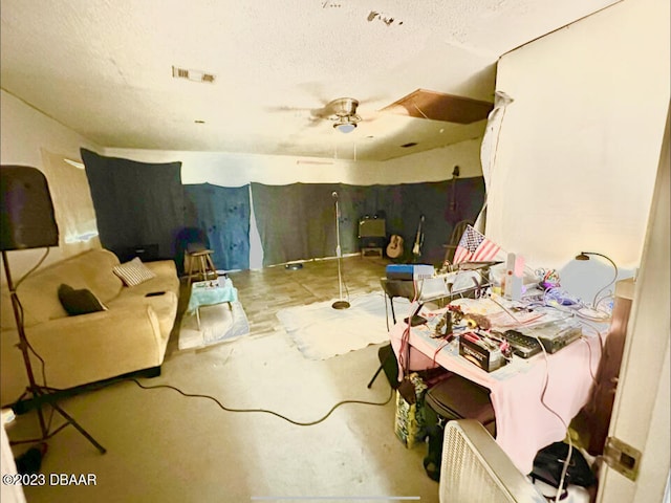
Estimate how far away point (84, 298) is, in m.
1.618
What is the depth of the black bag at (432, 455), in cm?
118.4
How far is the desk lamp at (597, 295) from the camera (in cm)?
119.6
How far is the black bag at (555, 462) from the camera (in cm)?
98.2
